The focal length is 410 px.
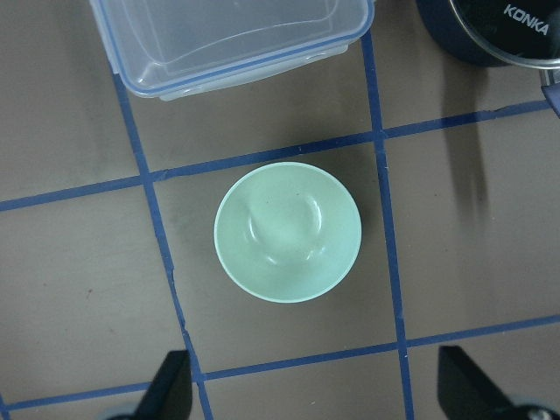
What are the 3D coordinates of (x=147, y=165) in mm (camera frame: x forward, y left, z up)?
(413, 136, 45)

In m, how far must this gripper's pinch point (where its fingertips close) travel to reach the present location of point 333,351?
0.328

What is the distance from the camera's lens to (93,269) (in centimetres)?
44.2

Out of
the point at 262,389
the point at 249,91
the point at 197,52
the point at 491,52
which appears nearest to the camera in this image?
the point at 491,52

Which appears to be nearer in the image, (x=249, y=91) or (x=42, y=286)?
(x=249, y=91)

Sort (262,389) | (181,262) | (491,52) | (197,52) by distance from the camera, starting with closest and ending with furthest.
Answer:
(491,52) < (197,52) < (181,262) < (262,389)

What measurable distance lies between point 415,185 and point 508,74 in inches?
5.33

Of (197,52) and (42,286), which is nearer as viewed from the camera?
(197,52)

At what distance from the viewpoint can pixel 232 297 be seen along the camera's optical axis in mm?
451

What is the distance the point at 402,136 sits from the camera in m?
0.404

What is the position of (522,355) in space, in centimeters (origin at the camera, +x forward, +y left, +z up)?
(46.9, -27.9, -16.9)

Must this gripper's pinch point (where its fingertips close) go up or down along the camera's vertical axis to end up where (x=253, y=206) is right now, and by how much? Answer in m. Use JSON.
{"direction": "up", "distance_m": 0.061}

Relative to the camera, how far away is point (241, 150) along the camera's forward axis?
40.9 centimetres

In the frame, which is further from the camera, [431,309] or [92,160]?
[431,309]

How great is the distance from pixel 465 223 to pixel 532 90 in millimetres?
144

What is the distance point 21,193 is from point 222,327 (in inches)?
10.06

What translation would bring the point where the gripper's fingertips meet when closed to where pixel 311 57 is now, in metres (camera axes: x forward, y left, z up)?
(0.156, -0.011, 0.176)

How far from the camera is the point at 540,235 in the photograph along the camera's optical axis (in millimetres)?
430

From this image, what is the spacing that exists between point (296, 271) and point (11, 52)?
13.66 inches

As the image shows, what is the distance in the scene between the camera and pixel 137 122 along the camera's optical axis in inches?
15.79

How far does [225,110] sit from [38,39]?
18.6 cm

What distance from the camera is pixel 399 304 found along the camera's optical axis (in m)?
0.452

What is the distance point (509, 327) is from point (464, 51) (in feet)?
1.008

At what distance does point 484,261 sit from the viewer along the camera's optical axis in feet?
1.436

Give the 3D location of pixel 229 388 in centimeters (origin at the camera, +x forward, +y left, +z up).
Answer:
(48.1, 6.2, -21.1)

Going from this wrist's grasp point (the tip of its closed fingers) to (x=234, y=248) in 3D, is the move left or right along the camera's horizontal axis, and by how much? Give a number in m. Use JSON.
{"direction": "left", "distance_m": 0.058}

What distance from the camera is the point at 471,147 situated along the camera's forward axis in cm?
40.6
